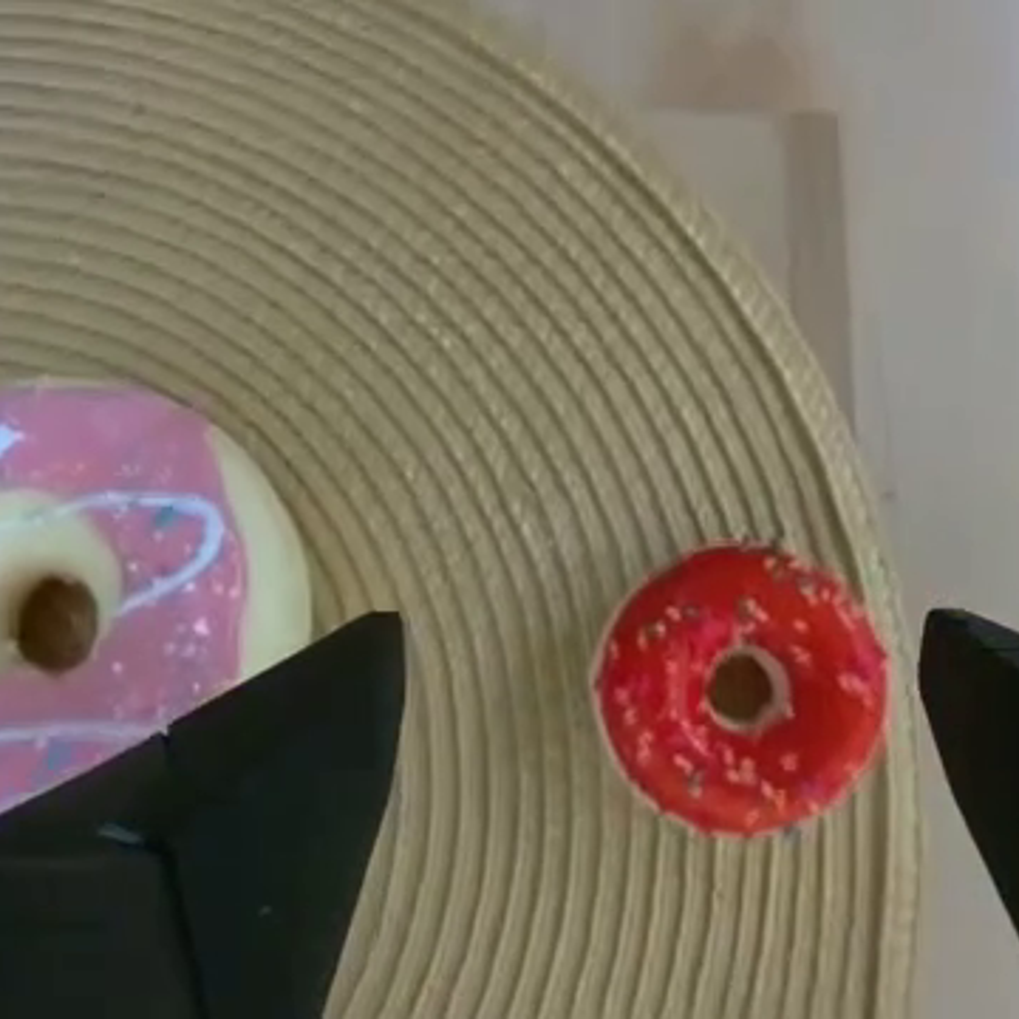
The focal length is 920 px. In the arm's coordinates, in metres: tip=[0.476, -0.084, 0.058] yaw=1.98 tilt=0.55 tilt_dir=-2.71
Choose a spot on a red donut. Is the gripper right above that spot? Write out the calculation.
Red donut: at (737, 683)
Where the gripper would land: (668, 664)
Error right in the image ~ 0.012 m
Error up in the image ~ -0.003 m
Image right, in the arm's axes = (cos(yaw), sin(yaw)) = (cos(1.98), sin(1.98)) = (-0.398, 0.917)
Image up, in the arm's axes = (-sin(yaw), cos(yaw)) = (-0.917, -0.398)
Move = error right * image right + error up * image up = 0.012 * (-0.398, 0.917) + (-0.003) * (-0.917, -0.398) = (-0.002, 0.012) m
New position = tip + move = (0.476, -0.084) + (-0.002, 0.012) = (0.474, -0.072) m
Length of the move = sqrt((-0.002)**2 + 0.012**2) = 0.012 m
Lined up (within 0.02 m)? 0.012 < 0.02, so yes
